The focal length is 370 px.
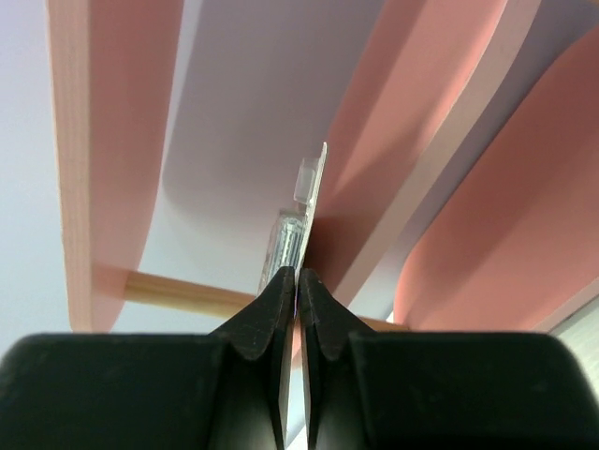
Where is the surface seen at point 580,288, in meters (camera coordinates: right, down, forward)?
(0.199, 0.045, 0.256)

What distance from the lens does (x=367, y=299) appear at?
53.6 cm

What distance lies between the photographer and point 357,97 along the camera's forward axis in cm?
30.7

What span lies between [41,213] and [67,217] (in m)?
0.287

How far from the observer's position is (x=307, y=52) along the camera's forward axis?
13.01 inches

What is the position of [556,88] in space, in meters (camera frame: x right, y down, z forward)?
(0.226, -0.118, 0.317)

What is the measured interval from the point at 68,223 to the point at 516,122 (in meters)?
0.384

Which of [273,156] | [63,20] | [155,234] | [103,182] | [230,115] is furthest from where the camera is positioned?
[155,234]

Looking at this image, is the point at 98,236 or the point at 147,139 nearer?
the point at 98,236

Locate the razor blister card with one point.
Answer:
(301, 202)

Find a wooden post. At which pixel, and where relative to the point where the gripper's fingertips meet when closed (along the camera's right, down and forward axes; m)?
(178, 292), offset (-0.116, 0.050, 0.218)

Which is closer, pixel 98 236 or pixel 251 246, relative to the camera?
pixel 98 236

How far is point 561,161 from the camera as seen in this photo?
295 millimetres

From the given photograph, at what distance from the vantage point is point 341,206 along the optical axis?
27.5 centimetres

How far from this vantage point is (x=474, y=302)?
34.7 cm

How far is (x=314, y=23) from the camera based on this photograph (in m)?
0.316

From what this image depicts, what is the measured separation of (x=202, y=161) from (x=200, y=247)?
0.122 m

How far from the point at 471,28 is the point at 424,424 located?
0.183 metres

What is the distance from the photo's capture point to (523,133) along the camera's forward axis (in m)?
0.342
